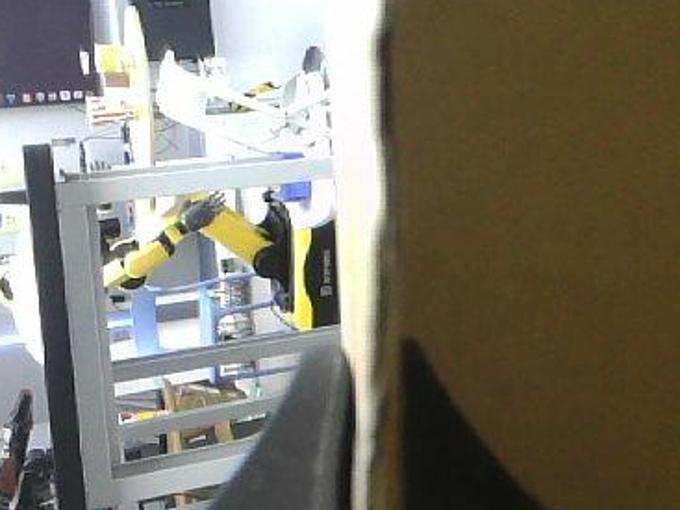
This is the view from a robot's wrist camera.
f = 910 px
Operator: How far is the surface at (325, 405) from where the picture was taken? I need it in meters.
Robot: Roughly 0.10 m.
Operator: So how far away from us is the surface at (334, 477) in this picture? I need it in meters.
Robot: Roughly 0.09 m from the viewpoint.
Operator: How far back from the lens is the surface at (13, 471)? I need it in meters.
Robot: Roughly 2.18 m.
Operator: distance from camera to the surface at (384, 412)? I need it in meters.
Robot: Estimated at 0.10 m.
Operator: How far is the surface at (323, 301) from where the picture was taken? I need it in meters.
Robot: The depth is 3.44 m.
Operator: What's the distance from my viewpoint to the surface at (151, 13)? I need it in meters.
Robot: 5.13 m.
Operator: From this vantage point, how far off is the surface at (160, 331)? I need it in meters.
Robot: It's 5.28 m away.
